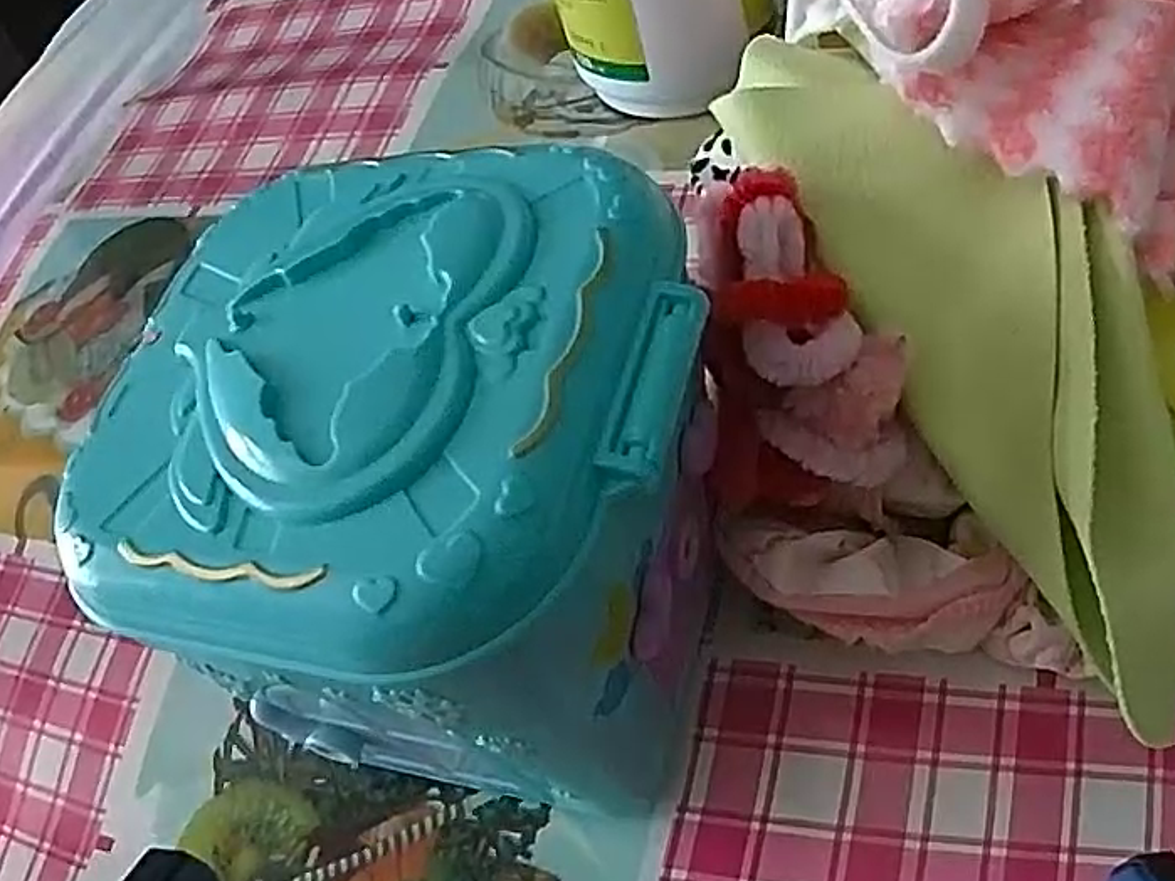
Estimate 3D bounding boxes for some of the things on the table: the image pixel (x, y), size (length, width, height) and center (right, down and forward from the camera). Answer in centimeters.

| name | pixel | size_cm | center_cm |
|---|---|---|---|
| teal plastic box | [404, 454] | [7.9, 7.3, 9.0] | [-1.8, 1.6, 15.3] |

